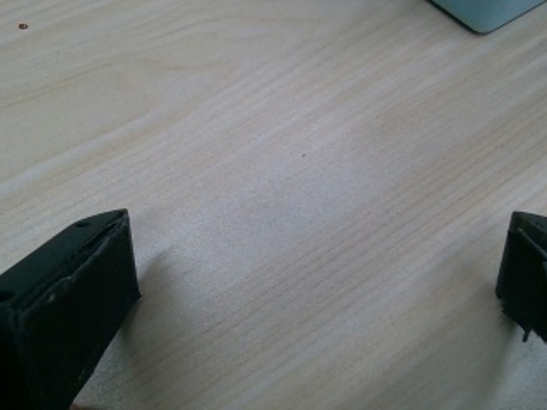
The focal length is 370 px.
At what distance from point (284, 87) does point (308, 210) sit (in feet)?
0.205

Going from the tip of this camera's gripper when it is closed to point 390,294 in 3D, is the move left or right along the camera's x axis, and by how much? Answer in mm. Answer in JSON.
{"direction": "right", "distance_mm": 28}

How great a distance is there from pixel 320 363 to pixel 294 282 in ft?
0.090

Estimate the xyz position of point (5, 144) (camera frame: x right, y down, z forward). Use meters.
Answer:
(-0.113, -0.026, 0.158)

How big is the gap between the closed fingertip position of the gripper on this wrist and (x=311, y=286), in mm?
27

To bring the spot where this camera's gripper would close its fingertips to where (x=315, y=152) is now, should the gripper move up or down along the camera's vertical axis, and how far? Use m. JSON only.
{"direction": "up", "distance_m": 0.029}

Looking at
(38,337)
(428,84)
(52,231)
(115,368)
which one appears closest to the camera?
(38,337)

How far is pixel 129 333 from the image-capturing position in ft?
0.406

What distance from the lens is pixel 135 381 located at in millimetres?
118

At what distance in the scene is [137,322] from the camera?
126mm

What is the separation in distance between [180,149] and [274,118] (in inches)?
1.67

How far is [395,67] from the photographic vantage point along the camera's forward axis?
0.175m

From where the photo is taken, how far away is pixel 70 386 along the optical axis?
0.072m

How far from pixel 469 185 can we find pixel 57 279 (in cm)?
14.4

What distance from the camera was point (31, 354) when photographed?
0.062m

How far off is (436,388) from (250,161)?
105 mm

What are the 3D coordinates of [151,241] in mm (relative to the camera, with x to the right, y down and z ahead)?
(-45, 14, 139)

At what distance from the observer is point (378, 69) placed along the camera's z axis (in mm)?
175

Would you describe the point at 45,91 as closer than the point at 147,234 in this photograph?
No

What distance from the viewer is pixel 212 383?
118mm

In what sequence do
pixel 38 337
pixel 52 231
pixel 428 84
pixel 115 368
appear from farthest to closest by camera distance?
pixel 428 84 → pixel 52 231 → pixel 115 368 → pixel 38 337

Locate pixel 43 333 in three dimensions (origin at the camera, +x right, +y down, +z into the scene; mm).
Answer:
(-39, 22, 64)

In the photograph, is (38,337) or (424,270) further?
(424,270)

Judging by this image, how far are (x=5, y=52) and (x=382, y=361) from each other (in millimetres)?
216

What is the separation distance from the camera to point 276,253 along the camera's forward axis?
0.446 feet

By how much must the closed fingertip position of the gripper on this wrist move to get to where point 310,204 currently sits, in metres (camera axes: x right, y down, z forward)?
(0.002, -0.008, 0.031)
